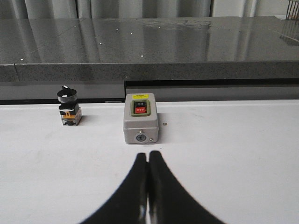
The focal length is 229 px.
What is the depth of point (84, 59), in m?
0.499
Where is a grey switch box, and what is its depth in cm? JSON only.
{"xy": [140, 118], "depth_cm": 37.6}
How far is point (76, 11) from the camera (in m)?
1.002
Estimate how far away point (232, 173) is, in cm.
33.2
